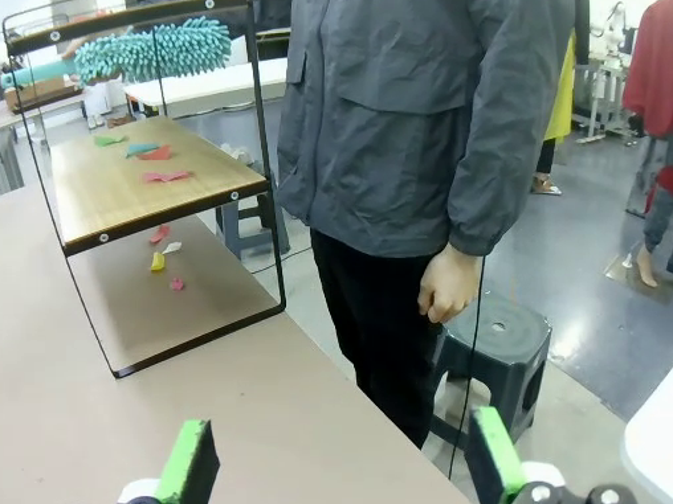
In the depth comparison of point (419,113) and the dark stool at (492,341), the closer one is point (419,113).
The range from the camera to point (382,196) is 0.644 metres.
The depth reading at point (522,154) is 0.518 metres.
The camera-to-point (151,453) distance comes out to 0.371 metres.
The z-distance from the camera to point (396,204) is 0.639 metres.
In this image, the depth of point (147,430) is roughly 0.392 metres.
